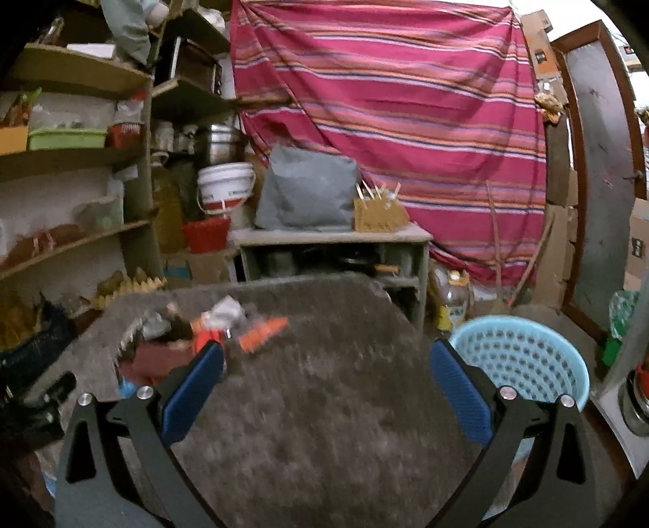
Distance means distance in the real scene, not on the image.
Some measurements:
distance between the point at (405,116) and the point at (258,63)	884 millimeters
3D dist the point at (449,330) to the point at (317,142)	1175 millimeters
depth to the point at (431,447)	183 millimeters
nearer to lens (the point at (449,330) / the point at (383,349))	the point at (383,349)
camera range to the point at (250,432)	220 millimeters
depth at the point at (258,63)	1041 millimeters
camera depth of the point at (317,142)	1184 millimeters
